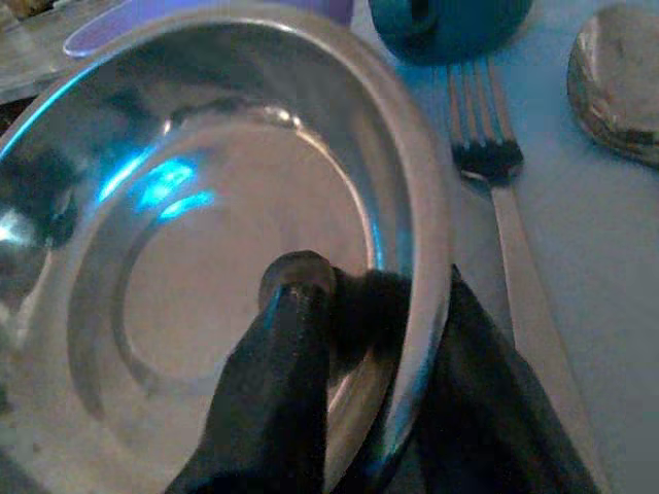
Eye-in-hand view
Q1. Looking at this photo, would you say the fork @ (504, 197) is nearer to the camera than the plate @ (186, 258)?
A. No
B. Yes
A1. B

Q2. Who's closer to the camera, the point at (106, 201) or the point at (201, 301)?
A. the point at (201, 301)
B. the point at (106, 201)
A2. A

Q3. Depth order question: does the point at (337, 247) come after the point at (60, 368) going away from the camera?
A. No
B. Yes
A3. A

